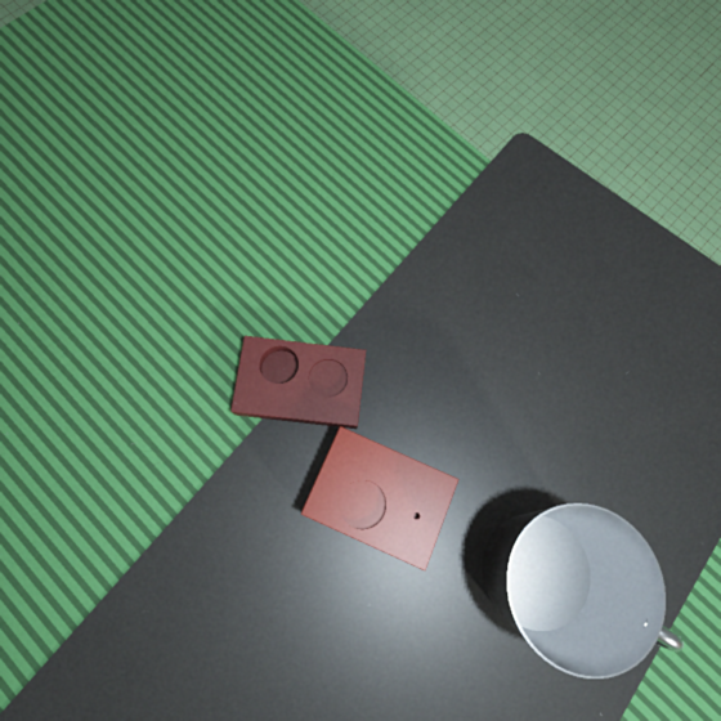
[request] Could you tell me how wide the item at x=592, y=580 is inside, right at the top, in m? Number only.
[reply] 0.10
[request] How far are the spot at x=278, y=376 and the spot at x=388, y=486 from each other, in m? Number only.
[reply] 0.13
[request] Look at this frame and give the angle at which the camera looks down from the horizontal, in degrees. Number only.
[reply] 74
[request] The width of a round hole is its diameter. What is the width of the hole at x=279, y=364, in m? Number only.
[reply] 0.03
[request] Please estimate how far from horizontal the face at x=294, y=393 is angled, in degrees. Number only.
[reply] 0
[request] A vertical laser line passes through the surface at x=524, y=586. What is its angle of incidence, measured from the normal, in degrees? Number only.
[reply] 0
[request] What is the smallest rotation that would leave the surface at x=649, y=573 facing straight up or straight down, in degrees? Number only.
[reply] 85
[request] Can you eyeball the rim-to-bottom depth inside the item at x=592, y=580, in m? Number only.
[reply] 0.08
